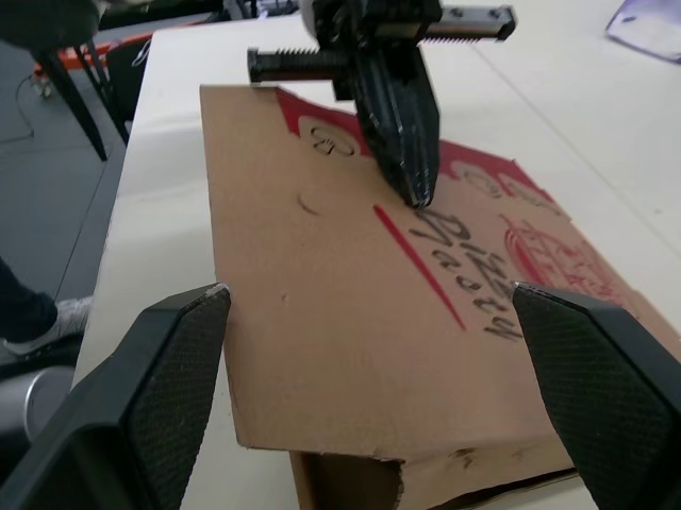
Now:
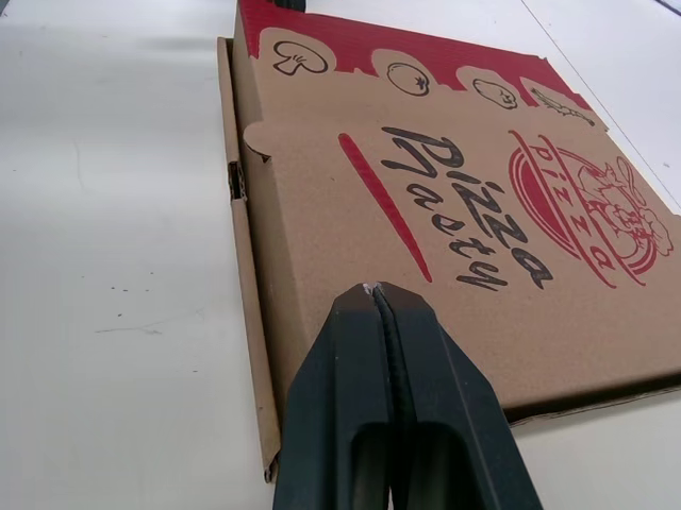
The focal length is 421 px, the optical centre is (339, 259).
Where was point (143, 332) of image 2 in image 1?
hidden
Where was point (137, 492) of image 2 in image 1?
out of view
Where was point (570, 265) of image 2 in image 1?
hidden
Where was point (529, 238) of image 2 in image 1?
hidden
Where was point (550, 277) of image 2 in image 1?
hidden
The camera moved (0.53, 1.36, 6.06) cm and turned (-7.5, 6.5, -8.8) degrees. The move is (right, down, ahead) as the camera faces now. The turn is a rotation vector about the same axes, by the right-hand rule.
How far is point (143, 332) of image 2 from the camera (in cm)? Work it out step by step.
Match in image 1: hidden, so can't triangulate
Depth by eye ≈ 15.3 cm
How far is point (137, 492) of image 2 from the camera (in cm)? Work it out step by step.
Match in image 1: out of view, so can't triangulate
Depth by eye ≈ 12.6 cm
